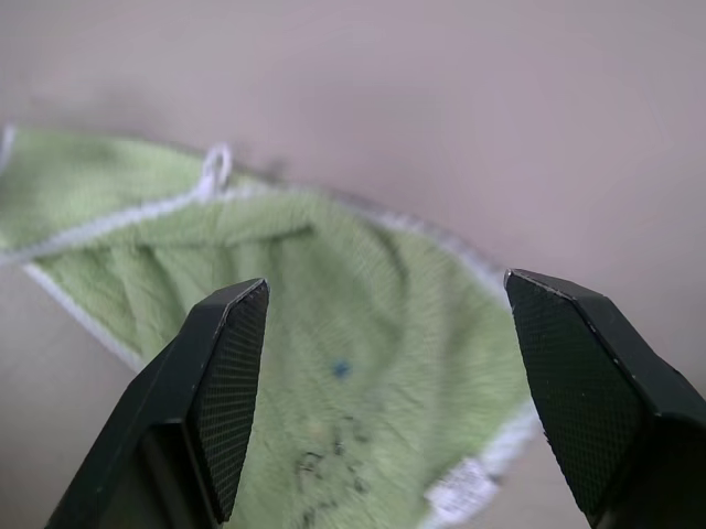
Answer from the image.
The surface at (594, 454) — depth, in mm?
About 68 mm.
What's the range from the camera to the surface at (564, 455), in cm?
Close to 7.6 cm.
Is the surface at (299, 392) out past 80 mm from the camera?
yes
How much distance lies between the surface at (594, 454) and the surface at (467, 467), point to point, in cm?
roughly 12.1 cm
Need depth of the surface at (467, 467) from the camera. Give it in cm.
Somewhere near 17.6 cm.
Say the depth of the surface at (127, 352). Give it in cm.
24.1 cm, roughly.
